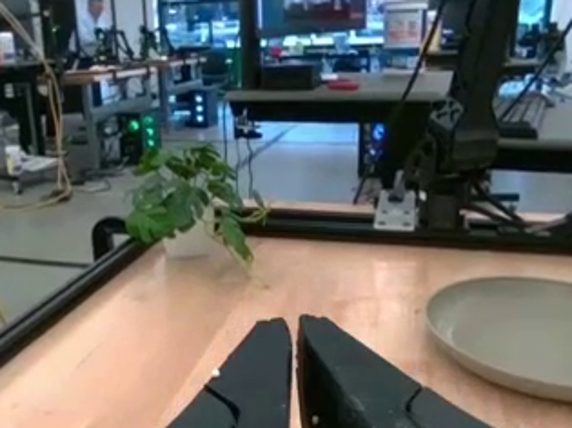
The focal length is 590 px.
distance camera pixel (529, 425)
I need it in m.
0.415 m.
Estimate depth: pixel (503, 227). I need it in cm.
75.9 cm.
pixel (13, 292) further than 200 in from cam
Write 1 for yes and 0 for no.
0
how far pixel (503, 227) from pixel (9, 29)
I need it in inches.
162.7 in.
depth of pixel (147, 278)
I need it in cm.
65.7 cm.
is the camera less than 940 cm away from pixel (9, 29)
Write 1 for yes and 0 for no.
1
